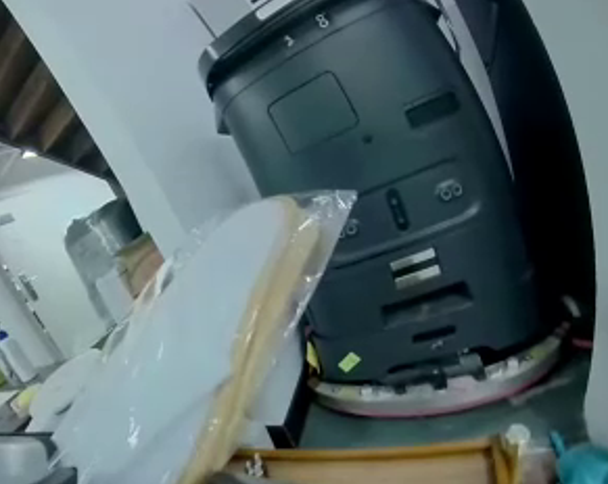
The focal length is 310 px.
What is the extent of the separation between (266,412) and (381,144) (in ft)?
2.27

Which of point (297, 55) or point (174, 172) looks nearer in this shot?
point (297, 55)

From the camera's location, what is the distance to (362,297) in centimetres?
79.4

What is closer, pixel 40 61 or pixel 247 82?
pixel 247 82

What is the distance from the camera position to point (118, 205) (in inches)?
70.24

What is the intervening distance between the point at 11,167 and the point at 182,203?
354.4 cm

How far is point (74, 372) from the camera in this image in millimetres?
307

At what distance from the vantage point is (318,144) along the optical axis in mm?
720

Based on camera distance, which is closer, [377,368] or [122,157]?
[122,157]

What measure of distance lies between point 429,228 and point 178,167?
23.13 inches

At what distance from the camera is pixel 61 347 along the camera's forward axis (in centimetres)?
243.2

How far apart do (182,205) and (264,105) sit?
11.37 inches

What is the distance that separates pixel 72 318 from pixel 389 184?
332.5 centimetres

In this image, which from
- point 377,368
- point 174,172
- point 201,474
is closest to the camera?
point 201,474

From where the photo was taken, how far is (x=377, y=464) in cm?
35.1

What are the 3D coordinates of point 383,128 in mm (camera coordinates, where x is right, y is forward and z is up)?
(166, 698, 226)

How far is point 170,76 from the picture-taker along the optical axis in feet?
3.14

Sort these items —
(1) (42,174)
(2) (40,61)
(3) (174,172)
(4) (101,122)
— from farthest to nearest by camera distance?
1. (1) (42,174)
2. (2) (40,61)
3. (3) (174,172)
4. (4) (101,122)

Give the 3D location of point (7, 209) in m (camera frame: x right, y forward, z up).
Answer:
(-3.013, 2.439, 0.564)

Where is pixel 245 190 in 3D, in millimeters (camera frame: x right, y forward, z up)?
(-189, 1112, 177)

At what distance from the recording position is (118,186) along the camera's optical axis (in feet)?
8.65

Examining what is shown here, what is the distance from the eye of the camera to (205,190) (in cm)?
86.0

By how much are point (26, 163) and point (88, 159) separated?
1.51m
